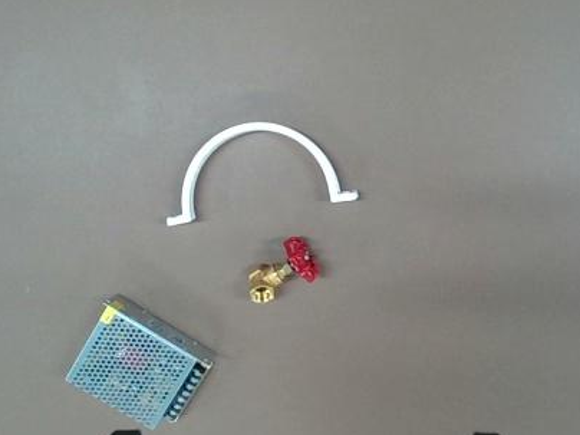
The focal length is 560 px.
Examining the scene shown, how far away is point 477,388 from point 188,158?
40.9 centimetres

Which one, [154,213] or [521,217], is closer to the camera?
[521,217]

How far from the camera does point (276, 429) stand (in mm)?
634

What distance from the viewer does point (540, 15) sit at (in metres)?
0.558

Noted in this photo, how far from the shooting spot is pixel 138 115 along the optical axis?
0.608 meters

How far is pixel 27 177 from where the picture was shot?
2.058 feet

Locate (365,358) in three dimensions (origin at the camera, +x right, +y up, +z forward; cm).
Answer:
(8.5, -15.9, 61.4)

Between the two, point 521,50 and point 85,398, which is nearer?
point 521,50

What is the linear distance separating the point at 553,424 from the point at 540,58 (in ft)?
1.338

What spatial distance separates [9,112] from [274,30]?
0.963 feet

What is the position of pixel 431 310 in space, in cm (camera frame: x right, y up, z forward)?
(15.7, -10.3, 60.1)

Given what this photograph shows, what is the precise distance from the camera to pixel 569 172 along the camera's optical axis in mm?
571

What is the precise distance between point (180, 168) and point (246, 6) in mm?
180

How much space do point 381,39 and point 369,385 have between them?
37.5cm

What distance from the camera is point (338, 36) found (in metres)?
0.580

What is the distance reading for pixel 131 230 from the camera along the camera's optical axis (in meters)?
0.623

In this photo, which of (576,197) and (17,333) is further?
(17,333)

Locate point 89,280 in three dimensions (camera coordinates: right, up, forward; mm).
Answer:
(-220, -71, 634)

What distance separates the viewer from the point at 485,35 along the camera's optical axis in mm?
565

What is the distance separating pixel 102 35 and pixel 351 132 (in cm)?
27.4

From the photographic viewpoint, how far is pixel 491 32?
56.4 cm
